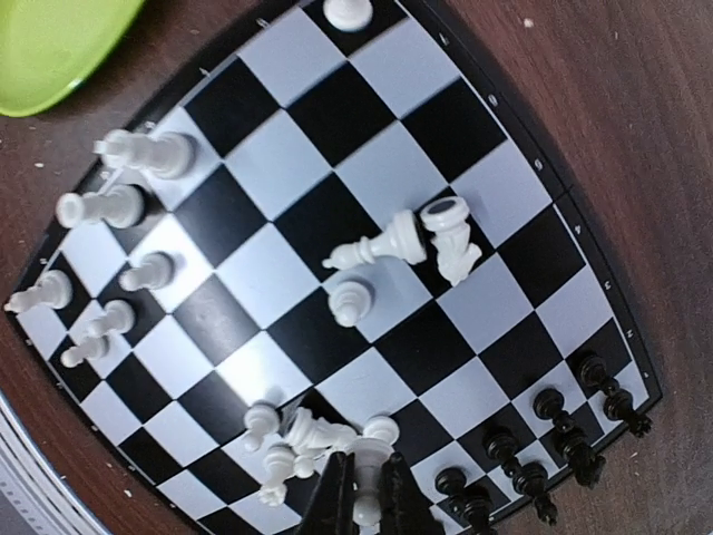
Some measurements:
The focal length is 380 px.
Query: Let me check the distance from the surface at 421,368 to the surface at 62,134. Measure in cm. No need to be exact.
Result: around 22 centimeters
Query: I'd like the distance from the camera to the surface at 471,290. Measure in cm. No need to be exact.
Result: around 15 centimeters
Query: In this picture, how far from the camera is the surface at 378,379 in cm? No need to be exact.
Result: around 16 centimeters
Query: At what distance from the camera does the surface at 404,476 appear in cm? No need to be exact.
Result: around 8 centimeters
